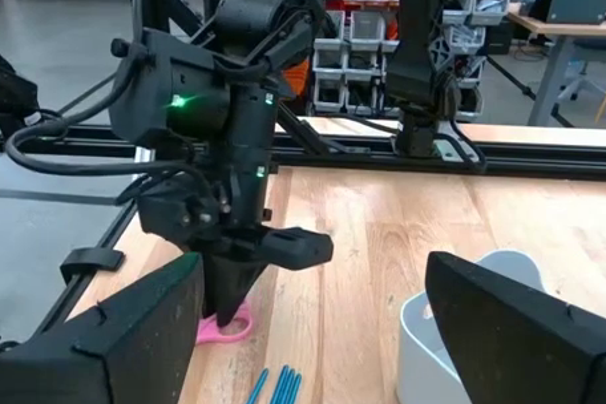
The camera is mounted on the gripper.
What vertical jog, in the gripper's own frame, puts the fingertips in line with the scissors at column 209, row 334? It's 18.6 centimetres down.
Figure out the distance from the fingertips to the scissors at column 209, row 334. Estimated at 28.8 centimetres.
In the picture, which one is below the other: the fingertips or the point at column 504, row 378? The point at column 504, row 378 appears below the fingertips in the picture.
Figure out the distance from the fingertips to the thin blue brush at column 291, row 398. Estimated at 24.9 centimetres.
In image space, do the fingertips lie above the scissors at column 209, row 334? Yes.
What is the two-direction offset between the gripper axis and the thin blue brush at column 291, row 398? Go 0.3 centimetres right and 19.8 centimetres down.
